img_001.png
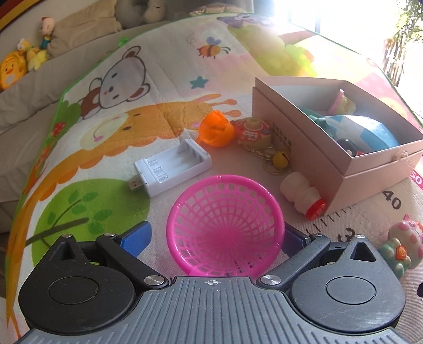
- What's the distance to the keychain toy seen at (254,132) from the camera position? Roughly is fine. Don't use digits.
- Nine inches.
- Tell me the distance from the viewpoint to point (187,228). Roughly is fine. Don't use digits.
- Five inches.
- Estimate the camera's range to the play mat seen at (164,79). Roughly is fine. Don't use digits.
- Eighteen inches.
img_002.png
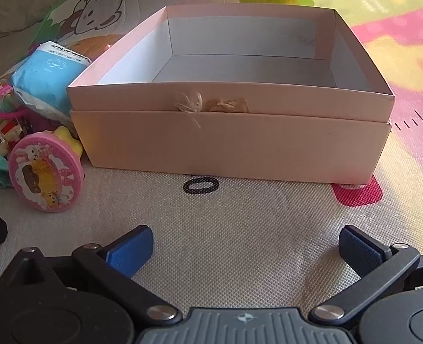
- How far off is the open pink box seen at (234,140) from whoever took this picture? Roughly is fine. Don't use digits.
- Six inches.
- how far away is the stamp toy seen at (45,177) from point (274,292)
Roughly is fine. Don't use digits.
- Six inches.
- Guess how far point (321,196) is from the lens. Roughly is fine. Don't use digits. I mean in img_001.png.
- Six inches.
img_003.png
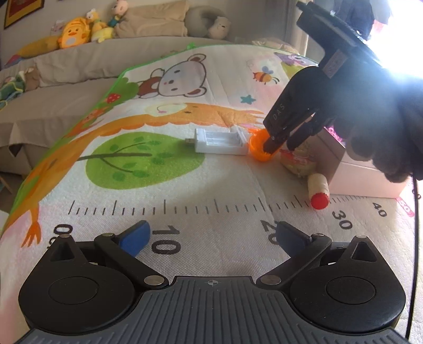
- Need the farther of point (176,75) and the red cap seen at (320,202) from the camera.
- Point (176,75).
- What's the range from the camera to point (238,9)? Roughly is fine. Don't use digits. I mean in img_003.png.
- Forty-one inches.
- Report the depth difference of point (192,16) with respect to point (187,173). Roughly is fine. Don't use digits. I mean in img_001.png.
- Twelve inches.
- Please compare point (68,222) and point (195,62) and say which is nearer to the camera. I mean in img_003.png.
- Point (68,222).
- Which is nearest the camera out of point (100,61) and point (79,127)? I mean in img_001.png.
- Point (79,127).
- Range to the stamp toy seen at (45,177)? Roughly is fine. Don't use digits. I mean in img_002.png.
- Six inches.
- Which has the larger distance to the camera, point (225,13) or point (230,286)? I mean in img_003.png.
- Point (225,13).
